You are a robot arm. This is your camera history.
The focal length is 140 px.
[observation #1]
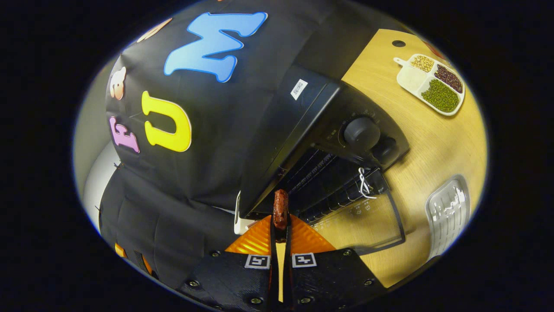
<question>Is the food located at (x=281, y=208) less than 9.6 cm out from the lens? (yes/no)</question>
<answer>no</answer>
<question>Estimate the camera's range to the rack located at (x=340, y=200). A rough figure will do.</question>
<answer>That's 22 cm.</answer>
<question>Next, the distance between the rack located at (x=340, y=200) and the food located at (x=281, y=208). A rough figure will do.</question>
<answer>That's roughly 15 cm.</answer>
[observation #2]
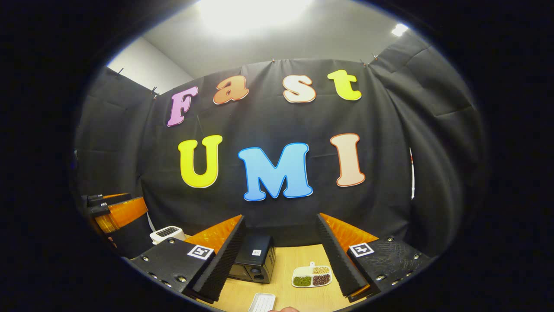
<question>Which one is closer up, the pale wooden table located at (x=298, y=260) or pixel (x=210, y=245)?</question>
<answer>Pixel (x=210, y=245), I think.</answer>
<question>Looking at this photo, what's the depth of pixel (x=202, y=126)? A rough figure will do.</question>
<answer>Pixel (x=202, y=126) sits about 69 cm away.</answer>
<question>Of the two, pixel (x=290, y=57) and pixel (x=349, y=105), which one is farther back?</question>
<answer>Pixel (x=290, y=57) is further.</answer>
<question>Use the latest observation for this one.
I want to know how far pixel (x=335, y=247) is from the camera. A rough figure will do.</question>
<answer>It's 7 cm away.</answer>
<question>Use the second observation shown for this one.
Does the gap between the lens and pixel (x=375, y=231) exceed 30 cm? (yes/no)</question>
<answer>yes</answer>
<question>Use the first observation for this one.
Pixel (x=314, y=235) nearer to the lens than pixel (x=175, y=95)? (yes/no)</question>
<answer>yes</answer>
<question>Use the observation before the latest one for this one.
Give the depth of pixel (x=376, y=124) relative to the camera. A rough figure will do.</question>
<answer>11 cm, roughly.</answer>
